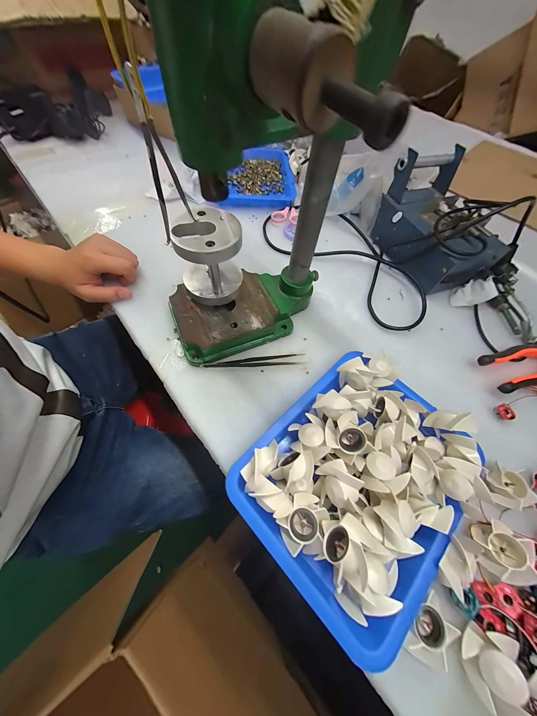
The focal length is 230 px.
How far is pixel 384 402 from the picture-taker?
243mm

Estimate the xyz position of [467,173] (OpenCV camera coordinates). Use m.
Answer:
(0.547, -0.508, 0.623)

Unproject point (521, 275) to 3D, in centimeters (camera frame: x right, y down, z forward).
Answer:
(43.6, -14.3, 39.0)

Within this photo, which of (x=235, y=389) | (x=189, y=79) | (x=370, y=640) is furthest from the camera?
(x=235, y=389)

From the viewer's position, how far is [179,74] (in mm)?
119

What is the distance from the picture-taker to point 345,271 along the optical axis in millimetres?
387

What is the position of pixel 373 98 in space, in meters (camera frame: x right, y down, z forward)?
(0.034, -0.084, 0.073)

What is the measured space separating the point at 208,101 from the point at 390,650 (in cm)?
37.9

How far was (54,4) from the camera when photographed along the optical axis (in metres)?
0.478

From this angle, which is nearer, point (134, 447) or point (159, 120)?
point (134, 447)

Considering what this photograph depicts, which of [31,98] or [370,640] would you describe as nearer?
[370,640]

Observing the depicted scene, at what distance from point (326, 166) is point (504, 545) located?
1.226 ft

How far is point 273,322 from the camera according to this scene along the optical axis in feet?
0.959

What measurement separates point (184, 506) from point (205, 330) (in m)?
0.328

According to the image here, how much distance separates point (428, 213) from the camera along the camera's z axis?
0.354m

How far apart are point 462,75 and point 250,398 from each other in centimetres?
209.2

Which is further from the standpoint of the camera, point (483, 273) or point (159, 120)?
point (159, 120)

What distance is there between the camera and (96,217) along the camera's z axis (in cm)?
40.9

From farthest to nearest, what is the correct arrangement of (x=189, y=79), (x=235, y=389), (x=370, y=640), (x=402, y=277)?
(x=402, y=277), (x=235, y=389), (x=370, y=640), (x=189, y=79)

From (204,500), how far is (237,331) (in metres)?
0.319

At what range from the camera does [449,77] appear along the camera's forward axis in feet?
4.127

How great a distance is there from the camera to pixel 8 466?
22.1 centimetres

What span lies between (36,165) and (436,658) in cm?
93.2
